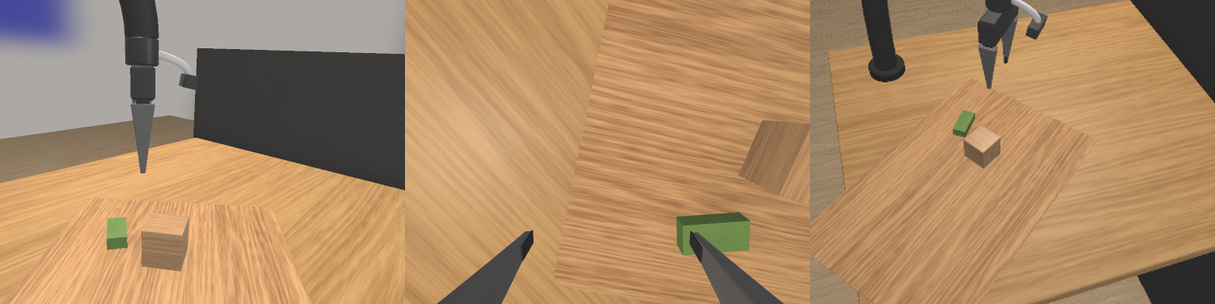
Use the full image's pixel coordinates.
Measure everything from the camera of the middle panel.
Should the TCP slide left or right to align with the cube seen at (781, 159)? right
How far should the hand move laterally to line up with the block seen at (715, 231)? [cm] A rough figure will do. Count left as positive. -10
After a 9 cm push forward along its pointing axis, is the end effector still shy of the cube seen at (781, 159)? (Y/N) N
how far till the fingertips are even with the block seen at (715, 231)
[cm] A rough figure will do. 7
